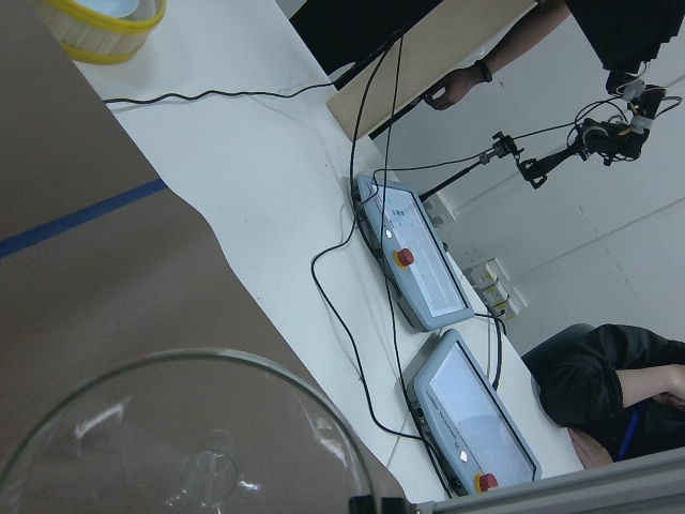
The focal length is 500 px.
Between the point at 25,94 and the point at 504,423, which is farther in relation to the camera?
the point at 504,423

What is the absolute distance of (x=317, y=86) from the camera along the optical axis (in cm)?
99.7

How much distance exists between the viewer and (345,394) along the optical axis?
0.639 metres

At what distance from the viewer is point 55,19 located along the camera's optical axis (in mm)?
492

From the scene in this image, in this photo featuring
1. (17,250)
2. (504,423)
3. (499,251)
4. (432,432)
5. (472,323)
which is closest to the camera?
(17,250)

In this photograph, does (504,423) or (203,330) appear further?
(504,423)

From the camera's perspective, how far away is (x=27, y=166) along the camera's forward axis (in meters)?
0.335

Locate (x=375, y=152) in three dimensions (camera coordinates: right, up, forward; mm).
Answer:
(69, 229, 1064)

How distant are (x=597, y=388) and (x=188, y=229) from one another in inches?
39.83

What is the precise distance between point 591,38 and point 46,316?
2.834 feet

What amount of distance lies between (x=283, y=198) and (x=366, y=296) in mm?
200

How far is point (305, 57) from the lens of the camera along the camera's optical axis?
1.017 meters

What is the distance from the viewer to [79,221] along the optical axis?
34.6cm

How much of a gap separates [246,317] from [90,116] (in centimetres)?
20.3

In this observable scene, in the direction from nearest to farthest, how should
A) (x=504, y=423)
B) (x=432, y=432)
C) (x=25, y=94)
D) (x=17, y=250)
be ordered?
(x=17, y=250) → (x=25, y=94) → (x=432, y=432) → (x=504, y=423)

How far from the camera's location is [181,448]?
216mm

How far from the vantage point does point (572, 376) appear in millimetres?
1121

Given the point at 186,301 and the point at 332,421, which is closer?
the point at 332,421

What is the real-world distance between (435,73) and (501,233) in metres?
1.675

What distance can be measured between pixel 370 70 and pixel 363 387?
22.48 inches

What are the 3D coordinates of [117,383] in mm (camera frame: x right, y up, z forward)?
(-99, -54, 217)

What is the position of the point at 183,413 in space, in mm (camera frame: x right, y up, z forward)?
(-71, -69, 223)

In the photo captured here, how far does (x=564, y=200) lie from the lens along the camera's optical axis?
7.382 feet
